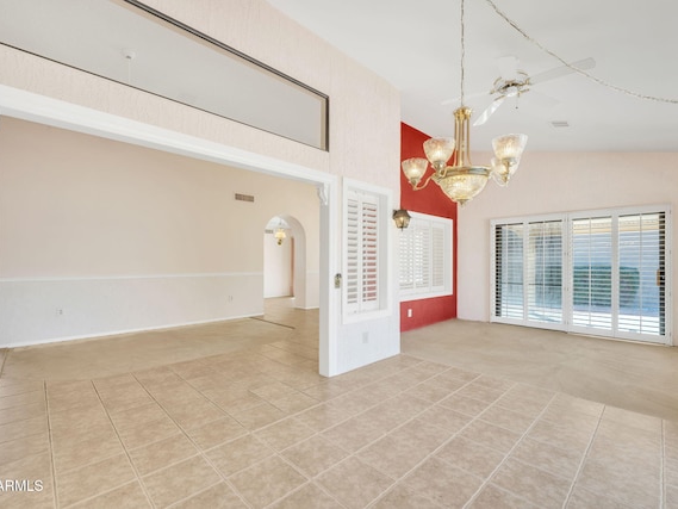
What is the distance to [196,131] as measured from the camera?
101 inches

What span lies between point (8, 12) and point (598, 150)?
7161 millimetres

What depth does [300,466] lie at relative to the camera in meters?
2.06

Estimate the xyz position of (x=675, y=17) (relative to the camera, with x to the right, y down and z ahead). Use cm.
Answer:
(222, -157, 216)

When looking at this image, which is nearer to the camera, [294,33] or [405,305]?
[294,33]

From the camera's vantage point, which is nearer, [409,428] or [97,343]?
[409,428]

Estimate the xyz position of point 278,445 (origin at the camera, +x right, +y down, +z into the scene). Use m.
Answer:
(-0.43, 1.34, 2.29)

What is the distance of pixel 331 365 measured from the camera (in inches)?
143

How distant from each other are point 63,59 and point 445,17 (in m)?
2.93

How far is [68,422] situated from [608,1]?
16.3 ft

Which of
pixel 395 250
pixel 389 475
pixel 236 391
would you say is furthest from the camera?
pixel 395 250

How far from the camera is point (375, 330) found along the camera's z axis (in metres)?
4.17

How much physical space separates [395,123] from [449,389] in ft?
11.3

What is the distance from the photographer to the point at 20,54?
187 cm

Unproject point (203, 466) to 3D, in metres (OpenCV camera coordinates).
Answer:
(-0.86, 1.34, 2.05)

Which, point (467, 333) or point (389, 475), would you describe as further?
point (467, 333)

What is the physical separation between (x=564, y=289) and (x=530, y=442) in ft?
14.7

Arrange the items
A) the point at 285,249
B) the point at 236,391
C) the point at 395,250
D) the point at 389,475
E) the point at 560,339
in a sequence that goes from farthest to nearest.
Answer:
the point at 285,249 → the point at 560,339 → the point at 395,250 → the point at 236,391 → the point at 389,475

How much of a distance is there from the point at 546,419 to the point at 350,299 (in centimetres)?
215

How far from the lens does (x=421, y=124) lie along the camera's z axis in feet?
18.8

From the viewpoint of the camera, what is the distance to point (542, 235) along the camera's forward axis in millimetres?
6147

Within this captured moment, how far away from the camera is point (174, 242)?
6.27 m

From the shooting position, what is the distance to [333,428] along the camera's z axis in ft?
8.28
